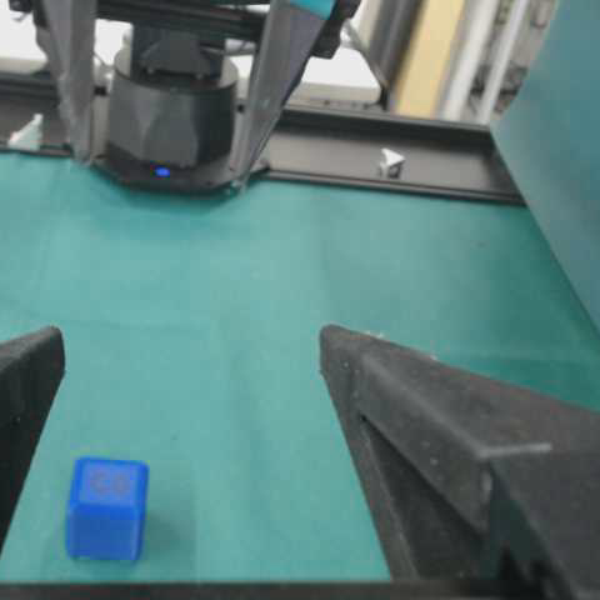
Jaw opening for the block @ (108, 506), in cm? roughly 3.8 cm
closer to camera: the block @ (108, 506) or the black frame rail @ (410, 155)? the block
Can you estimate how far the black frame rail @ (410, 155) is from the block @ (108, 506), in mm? roughly 574 mm
